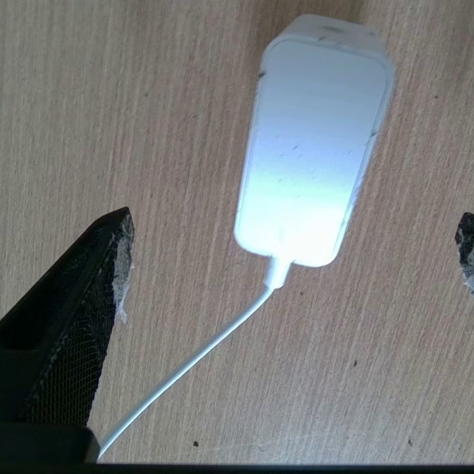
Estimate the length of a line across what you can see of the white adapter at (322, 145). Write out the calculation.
Physical size ≈ 2.9 cm
Opposite edges: (250, 130), (370, 155)
Size in the image = sqrt((370 - 250)^2 + (155 - 130)^2) = 123 px
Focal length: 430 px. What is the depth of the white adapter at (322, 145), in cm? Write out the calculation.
Distance = focal length * physical size / size in the image = 430 * 2.9 / 123 = 10.1 cm
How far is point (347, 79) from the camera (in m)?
0.096
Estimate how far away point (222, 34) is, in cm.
15.8
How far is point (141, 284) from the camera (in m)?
0.178
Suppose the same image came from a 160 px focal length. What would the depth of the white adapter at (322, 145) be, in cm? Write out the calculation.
Distance = focal length * physical size / size in the image = 160 * 2.9 / 123 = 3.8 cm
